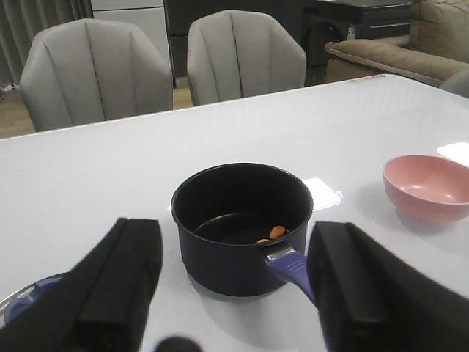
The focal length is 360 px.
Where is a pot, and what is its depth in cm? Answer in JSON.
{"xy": [234, 272], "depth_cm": 38.4}
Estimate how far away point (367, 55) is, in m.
1.614
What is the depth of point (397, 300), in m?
0.078
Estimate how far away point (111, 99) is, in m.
1.220
